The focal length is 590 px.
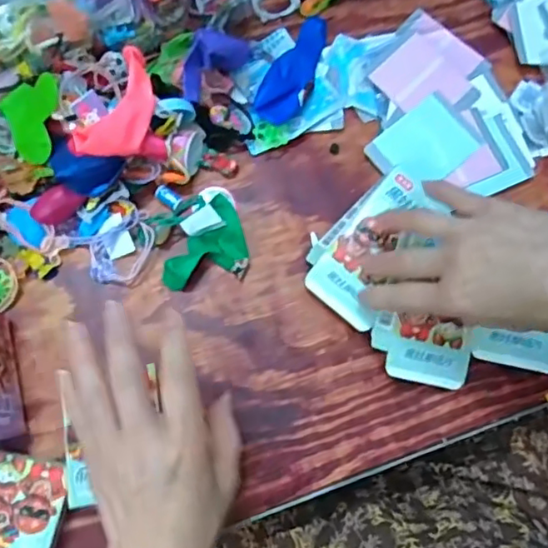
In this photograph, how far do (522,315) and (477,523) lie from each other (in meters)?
0.173

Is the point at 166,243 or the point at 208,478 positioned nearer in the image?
the point at 208,478

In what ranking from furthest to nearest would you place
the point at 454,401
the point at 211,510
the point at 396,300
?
the point at 454,401, the point at 396,300, the point at 211,510

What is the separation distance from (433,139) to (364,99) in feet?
0.236

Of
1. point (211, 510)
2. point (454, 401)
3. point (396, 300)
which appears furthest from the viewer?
point (454, 401)

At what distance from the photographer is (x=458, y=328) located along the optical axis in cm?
45.2

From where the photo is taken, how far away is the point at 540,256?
342mm

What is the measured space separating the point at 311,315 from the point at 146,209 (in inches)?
6.47

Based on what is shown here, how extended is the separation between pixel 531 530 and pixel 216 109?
1.346 ft

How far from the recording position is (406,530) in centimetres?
44.0

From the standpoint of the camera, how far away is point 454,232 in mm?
382

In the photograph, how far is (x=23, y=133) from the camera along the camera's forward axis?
486mm

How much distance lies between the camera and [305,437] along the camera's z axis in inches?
17.76

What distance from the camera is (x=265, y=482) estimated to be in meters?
0.439

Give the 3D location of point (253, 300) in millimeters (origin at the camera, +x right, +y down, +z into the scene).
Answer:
(-17, 21, 482)

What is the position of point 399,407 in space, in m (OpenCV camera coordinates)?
(0.097, 0.104, 0.460)

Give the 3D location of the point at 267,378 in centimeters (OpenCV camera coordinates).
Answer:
(-0.5, 8.2, 46.2)

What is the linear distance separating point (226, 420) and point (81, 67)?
0.932ft

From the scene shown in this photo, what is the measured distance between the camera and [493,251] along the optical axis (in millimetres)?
362

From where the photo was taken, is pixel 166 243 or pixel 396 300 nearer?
pixel 396 300

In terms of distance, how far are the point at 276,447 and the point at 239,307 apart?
0.113 metres

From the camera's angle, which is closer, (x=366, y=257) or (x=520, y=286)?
(x=520, y=286)

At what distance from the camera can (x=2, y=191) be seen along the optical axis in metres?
0.493
